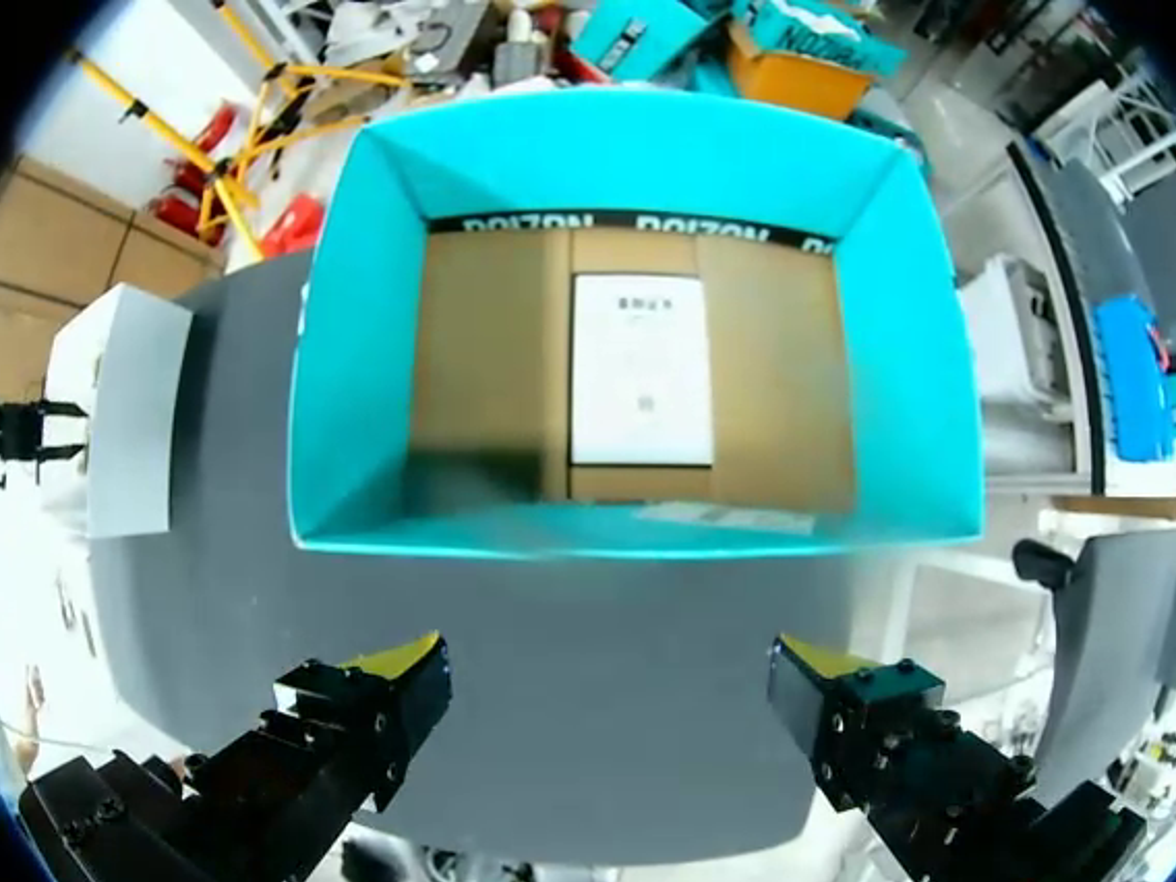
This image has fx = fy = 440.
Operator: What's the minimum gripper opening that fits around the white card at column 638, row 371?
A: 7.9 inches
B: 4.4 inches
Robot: B
